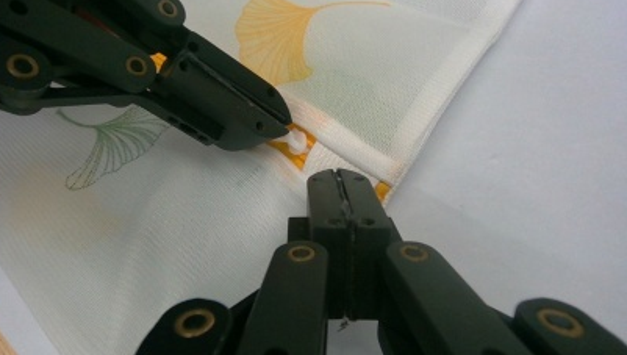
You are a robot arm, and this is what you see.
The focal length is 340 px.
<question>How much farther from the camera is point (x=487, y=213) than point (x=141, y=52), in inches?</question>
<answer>0.8 inches</answer>
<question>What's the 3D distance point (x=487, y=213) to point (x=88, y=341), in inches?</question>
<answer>5.2 inches</answer>
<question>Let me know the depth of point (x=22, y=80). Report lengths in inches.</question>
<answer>2.6 inches</answer>
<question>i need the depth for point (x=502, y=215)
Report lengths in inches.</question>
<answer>4.0 inches</answer>
